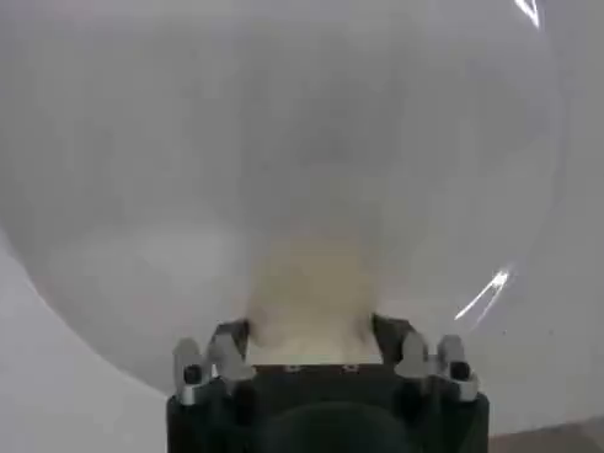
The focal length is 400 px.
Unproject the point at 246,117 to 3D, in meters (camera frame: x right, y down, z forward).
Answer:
(-0.031, -0.059, 0.220)

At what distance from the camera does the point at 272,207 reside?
0.229 metres

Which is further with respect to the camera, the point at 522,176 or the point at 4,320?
the point at 522,176

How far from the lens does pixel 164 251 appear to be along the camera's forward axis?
0.217 metres

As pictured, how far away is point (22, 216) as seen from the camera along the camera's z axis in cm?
18.9

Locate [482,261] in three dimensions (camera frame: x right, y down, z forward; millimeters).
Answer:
(118, 23, 263)

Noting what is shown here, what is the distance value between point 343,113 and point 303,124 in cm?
2.5

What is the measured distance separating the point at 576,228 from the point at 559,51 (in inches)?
4.77

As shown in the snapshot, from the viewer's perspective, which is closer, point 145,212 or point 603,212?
point 145,212

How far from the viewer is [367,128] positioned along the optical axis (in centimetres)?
23.7

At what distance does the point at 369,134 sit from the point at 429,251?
83 mm

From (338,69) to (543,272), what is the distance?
20.1 centimetres

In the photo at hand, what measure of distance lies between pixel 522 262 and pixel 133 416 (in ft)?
0.873

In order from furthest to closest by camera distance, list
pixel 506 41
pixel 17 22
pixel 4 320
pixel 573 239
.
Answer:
pixel 573 239 > pixel 506 41 > pixel 4 320 > pixel 17 22

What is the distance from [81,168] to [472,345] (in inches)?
10.52

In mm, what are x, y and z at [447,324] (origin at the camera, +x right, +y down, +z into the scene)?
(95, 64, 264)

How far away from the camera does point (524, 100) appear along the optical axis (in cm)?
24.8

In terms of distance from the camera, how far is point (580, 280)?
294mm

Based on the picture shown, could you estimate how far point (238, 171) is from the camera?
0.222 m

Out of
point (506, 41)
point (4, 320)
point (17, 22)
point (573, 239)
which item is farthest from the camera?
point (573, 239)

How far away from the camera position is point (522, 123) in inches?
9.90

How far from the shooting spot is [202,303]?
226 millimetres

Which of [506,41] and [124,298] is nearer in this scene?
[124,298]
